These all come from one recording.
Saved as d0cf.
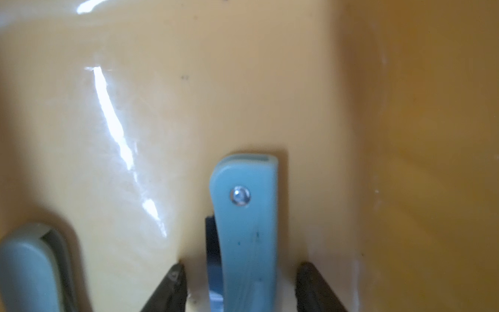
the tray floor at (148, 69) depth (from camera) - 7.6 centimeters
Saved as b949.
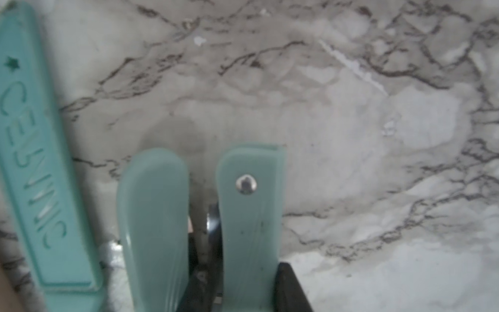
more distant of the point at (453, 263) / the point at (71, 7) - The point at (453, 263)
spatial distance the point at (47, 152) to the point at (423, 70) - 13.0 centimeters
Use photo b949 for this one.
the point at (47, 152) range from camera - 7.2 centimeters
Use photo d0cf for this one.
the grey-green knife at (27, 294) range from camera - 8.7 centimeters
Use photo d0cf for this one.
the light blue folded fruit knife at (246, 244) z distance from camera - 8.3 centimeters
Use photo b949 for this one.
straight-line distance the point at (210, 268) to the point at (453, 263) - 12.0 centimeters
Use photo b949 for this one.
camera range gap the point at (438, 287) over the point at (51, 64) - 6.4 centimeters
